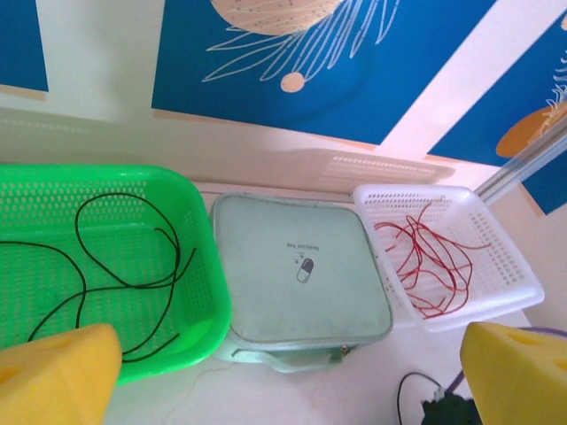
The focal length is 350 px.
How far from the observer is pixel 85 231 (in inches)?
18.79

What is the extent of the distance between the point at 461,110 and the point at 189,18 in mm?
497

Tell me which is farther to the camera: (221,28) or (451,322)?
(451,322)

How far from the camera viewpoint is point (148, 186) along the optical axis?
0.48m

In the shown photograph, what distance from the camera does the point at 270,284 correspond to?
1.474 ft

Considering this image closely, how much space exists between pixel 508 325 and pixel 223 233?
624mm

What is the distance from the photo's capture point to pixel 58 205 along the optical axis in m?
0.44

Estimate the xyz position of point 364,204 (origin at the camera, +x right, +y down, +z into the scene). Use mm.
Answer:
(148, -13, 643)

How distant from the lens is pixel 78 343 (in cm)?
7.9

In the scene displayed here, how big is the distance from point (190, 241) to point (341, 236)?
22.7 cm

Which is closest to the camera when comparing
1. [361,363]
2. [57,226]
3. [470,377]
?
[470,377]

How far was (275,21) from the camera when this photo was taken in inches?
16.99

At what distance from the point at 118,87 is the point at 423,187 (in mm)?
563

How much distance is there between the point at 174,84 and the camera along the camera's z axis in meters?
0.47

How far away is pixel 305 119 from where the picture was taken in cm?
57.7

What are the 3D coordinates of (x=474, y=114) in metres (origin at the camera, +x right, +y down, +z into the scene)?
(0.362, -0.185, 0.657)

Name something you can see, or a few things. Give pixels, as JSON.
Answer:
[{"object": "black cables", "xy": [84, 287]}, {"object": "red cables", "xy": [435, 257]}]

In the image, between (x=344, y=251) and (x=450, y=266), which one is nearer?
(x=344, y=251)
